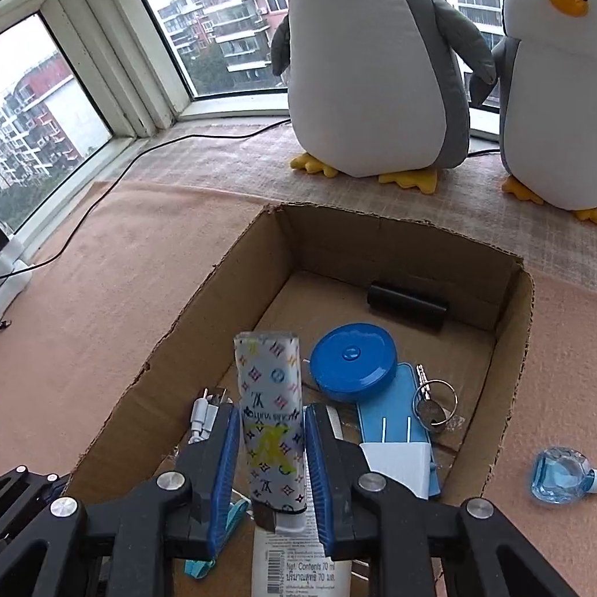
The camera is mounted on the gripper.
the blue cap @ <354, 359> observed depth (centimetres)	19.3
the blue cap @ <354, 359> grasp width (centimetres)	4.9
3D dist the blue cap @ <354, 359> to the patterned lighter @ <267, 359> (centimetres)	9.3
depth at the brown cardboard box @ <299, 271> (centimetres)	26.5
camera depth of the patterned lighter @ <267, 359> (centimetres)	11.3
